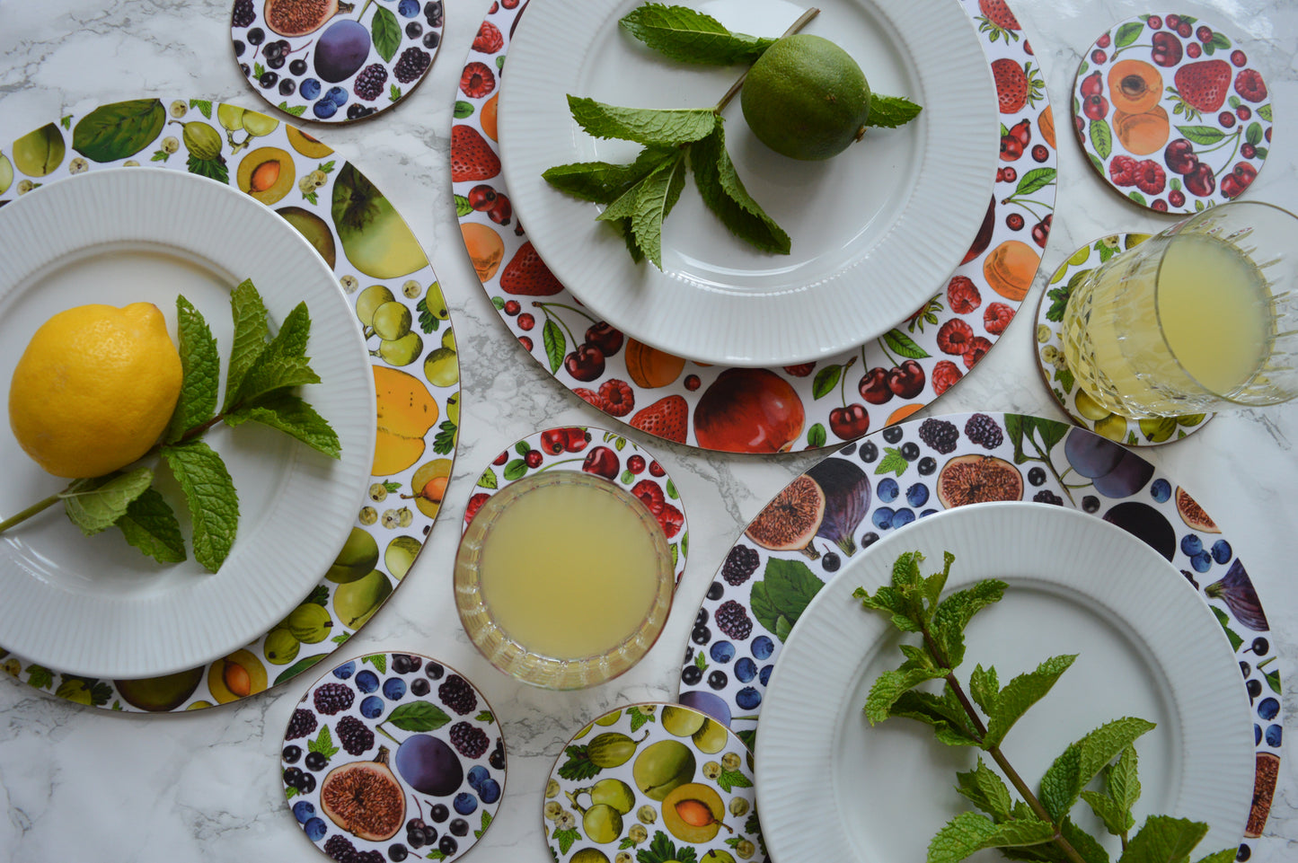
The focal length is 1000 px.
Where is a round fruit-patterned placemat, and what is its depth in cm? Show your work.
Pixel: (959, 480)
Edges: (726, 559), (1230, 548)
Apparent size = sqrt((1230 - 726)^2 + (559 - 548)^2) = 504 px
Actual size ≈ 24.3 cm
Distance from the camera = focal length * actual size / apparent size = 1000 * 24.3 / 504 = 48.2 cm
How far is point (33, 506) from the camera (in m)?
0.449
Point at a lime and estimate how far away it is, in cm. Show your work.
Pixel: (805, 98)
Edges: (748, 72), (863, 125)
Apparent size = sqrt((863 - 748)^2 + (125 - 72)^2) = 127 px
Actual size ≈ 5.5 cm
Distance from the camera = focal length * actual size / apparent size = 1000 * 5.5 / 127 = 43.3 cm
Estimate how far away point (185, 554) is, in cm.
45.1
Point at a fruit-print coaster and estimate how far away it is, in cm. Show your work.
Pixel: (594, 462)
Edges: (502, 452), (679, 498)
Apparent size = sqrt((679 - 502)^2 + (498 - 452)^2) = 183 px
Actual size ≈ 8.8 cm
Distance from the camera = focal length * actual size / apparent size = 1000 * 8.8 / 183 = 48.1 cm
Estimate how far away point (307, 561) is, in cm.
45.2
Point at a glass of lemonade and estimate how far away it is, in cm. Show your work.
Pixel: (563, 579)
Edges: (460, 550), (670, 608)
Apparent size = sqrt((670 - 460)^2 + (608 - 550)^2) = 218 px
Actual size ≈ 9.7 cm
Distance from the camera = focal length * actual size / apparent size = 1000 * 9.7 / 218 = 44.5 cm
